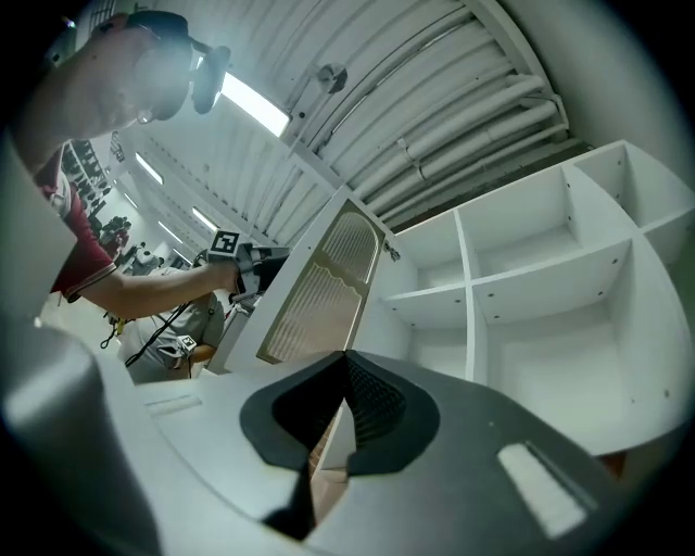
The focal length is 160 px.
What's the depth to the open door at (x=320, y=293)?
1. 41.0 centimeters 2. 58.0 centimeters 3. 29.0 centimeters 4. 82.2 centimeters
1.
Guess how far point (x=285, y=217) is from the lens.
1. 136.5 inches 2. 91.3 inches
2.
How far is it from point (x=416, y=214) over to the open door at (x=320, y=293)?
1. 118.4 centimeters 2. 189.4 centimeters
1.
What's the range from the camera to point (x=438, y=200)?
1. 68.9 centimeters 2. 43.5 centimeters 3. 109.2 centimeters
3.
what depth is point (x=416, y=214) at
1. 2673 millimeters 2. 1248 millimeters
2.
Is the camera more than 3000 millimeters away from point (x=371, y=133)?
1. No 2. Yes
1.
